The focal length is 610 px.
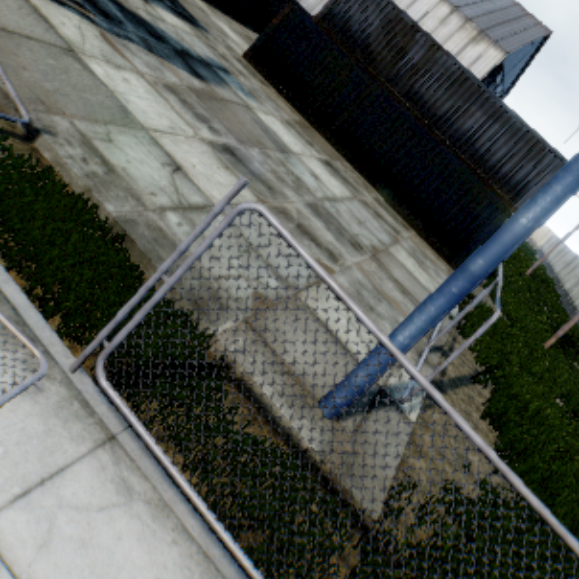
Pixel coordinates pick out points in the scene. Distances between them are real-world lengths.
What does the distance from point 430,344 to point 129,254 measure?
288 inches

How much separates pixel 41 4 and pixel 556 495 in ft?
43.3

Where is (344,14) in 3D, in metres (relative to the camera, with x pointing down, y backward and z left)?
(-12.14, -25.20, -2.42)

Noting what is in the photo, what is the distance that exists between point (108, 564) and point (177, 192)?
20.1 feet

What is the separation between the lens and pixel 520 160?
23.8 metres

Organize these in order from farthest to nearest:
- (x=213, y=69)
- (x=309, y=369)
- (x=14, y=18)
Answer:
(x=213, y=69) > (x=14, y=18) > (x=309, y=369)

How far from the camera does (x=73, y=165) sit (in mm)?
7854

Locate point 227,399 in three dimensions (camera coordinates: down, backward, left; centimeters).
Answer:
(113, -707, 65)

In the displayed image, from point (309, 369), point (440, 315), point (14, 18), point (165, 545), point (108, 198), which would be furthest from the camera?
point (14, 18)

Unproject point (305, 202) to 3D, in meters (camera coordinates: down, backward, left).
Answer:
(-2.20, -14.73, -0.43)

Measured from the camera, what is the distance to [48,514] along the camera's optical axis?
14.5 feet

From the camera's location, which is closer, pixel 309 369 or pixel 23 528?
pixel 23 528

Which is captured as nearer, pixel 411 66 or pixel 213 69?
pixel 213 69

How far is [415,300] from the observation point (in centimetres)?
1543

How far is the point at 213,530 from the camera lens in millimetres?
5643

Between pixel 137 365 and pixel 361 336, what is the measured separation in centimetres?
544

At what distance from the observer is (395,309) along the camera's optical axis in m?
13.6

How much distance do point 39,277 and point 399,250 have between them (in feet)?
45.6

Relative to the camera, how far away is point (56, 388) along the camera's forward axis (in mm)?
5179

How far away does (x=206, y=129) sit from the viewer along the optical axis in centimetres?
1317

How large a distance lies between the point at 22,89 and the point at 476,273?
21.3ft

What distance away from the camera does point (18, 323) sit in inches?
211

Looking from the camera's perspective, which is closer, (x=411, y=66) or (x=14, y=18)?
(x=14, y=18)
